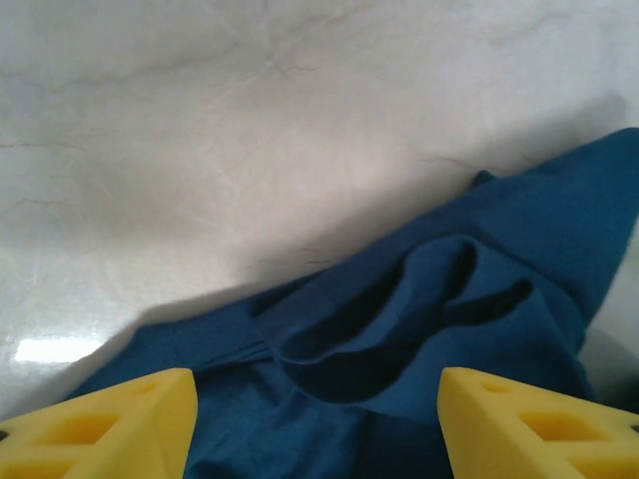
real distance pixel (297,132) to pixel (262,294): 5.6 centimeters
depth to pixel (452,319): 15.7 centimeters
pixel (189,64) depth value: 10.6 centimeters
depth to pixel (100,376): 12.3 centimeters
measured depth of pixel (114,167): 10.8 centimeters
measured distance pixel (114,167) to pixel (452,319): 13.2 centimeters
